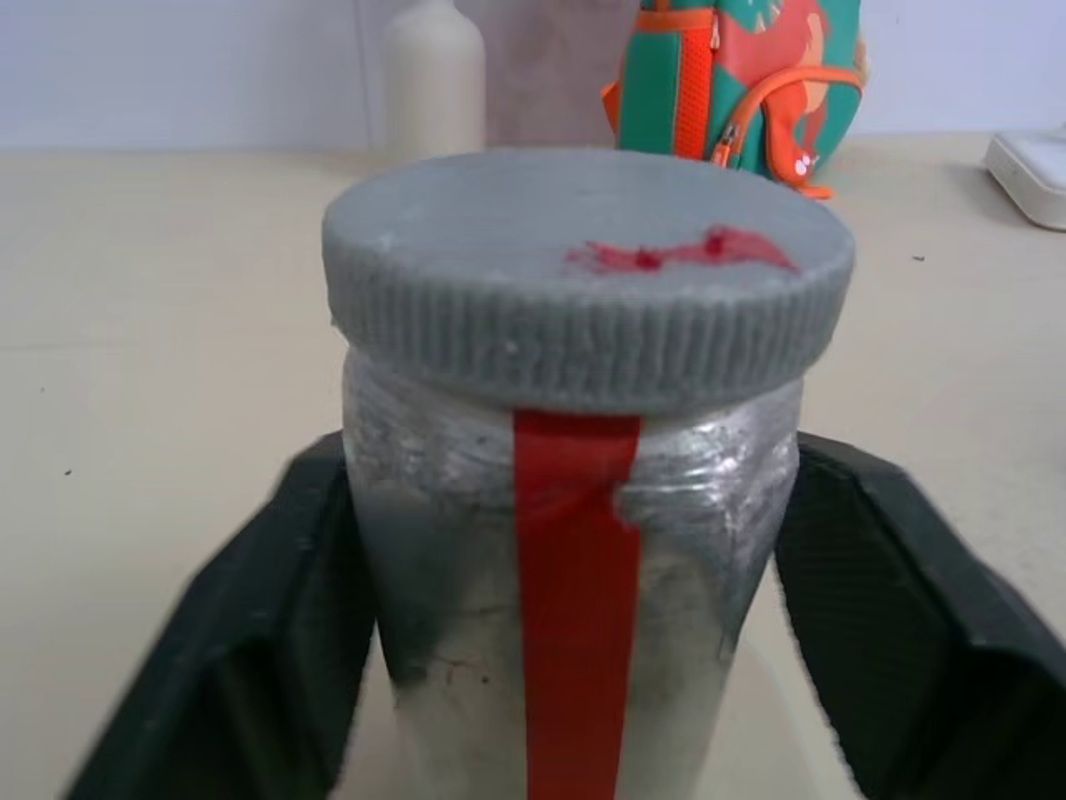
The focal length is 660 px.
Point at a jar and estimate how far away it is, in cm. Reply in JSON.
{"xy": [542, 517], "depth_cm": 5.8}
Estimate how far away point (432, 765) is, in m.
0.082
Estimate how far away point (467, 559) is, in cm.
6.2
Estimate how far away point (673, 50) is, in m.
0.392
